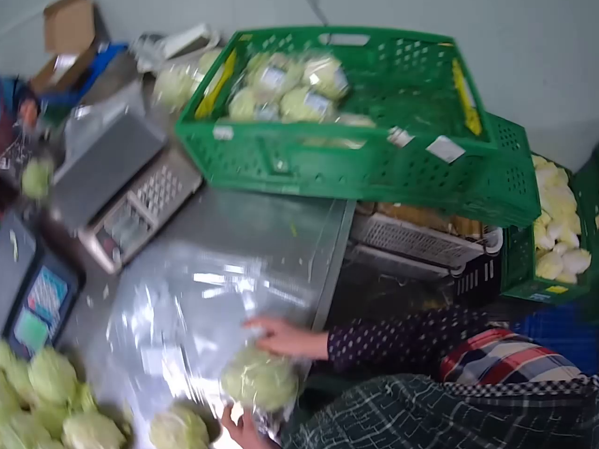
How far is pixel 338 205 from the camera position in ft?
2.213

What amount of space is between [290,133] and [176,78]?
49.2 cm

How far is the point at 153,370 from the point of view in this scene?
1.639 feet

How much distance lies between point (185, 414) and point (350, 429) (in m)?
0.356

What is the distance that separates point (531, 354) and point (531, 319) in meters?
1.723

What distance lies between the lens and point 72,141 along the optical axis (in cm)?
76.1

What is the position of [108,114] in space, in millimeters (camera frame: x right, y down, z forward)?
(-688, -390, 814)

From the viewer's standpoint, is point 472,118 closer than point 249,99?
Yes

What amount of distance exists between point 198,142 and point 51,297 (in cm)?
55.0

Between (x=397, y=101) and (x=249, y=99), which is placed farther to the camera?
(x=397, y=101)

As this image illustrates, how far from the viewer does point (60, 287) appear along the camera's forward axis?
1.718ft

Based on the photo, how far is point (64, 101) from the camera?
2.916 ft

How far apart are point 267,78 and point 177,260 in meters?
0.500

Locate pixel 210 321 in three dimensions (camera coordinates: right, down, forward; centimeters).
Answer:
(-18.1, 20.3, 54.9)

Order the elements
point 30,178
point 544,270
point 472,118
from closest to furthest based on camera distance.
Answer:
point 472,118
point 30,178
point 544,270

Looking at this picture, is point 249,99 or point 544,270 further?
point 544,270

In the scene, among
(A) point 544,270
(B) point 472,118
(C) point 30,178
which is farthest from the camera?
(A) point 544,270

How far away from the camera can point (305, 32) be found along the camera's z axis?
0.641m

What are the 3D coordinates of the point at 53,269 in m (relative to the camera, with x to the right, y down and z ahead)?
(-0.616, 0.127, 0.520)

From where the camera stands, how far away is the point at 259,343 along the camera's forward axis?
46.0 cm

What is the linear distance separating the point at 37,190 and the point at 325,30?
98.5cm

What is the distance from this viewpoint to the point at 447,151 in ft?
1.387

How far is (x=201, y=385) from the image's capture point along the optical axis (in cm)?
49.3
